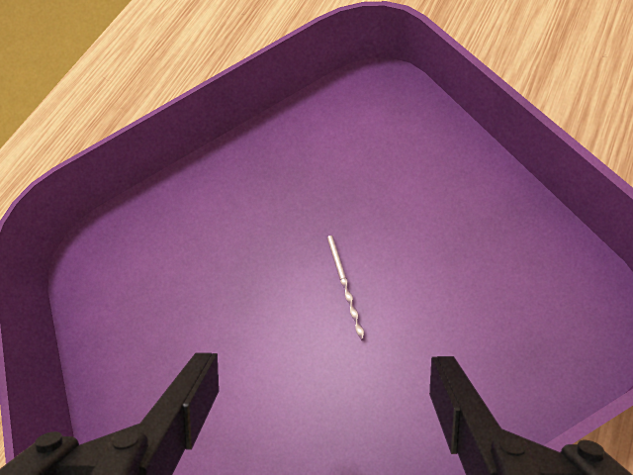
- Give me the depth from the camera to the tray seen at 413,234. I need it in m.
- Looks like 0.243 metres.
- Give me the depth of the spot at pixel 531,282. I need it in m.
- Looks like 0.215 metres.
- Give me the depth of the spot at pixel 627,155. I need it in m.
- Looks like 0.235 metres.
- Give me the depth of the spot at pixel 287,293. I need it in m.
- Looks like 0.246 metres.
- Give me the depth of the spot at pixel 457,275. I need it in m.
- Looks like 0.226 metres.
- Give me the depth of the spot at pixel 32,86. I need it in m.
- Looks like 1.804 metres.
